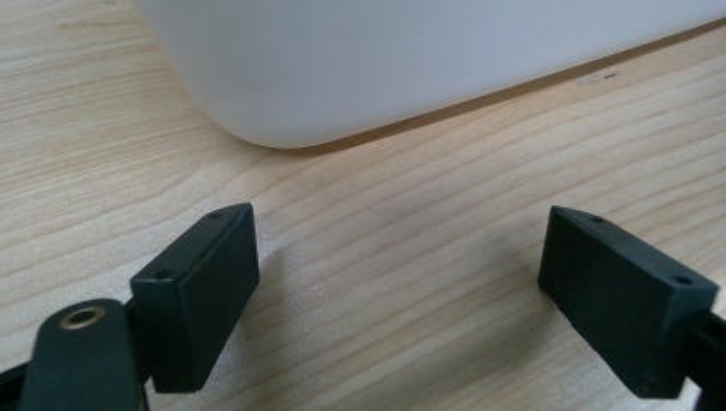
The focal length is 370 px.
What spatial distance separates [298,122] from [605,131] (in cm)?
10.5

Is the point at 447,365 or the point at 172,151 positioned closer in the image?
the point at 447,365

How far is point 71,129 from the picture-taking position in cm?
12.7

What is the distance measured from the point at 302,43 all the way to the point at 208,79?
0.027 metres

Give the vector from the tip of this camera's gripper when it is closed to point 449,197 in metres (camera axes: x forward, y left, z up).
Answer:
(0.002, -0.017, 0.010)

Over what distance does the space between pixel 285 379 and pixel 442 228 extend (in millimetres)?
59

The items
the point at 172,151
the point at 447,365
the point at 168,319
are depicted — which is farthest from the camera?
the point at 172,151

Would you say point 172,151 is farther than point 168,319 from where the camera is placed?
Yes

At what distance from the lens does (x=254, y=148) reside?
0.405 ft

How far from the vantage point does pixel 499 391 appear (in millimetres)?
90

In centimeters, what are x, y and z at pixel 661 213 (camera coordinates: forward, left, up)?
(11.3, -9.1, -0.2)

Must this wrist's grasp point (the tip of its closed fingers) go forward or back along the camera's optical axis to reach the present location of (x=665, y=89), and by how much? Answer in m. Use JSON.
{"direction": "forward", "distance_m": 0.023}

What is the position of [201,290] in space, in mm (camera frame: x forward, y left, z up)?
(66, 29, -15)

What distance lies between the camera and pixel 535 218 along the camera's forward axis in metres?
0.112

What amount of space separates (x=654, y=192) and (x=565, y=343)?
6.0 centimetres

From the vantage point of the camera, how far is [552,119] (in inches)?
5.13

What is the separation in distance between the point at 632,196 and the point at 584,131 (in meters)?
0.027

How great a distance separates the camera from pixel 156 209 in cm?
11.3

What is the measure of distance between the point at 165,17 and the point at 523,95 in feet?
0.379

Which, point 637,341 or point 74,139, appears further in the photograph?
point 74,139

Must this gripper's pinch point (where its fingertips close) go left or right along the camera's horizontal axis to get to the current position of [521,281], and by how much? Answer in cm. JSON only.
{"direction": "right", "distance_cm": 3.4}

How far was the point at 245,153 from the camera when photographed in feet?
0.402

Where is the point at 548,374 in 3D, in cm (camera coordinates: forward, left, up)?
(9.2, -4.6, -4.2)

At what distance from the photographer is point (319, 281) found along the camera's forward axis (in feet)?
0.337

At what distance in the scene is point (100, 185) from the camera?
0.381 feet

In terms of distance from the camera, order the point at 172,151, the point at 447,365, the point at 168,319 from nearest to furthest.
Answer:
the point at 168,319, the point at 447,365, the point at 172,151

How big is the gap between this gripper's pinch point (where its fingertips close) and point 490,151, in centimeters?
4.3
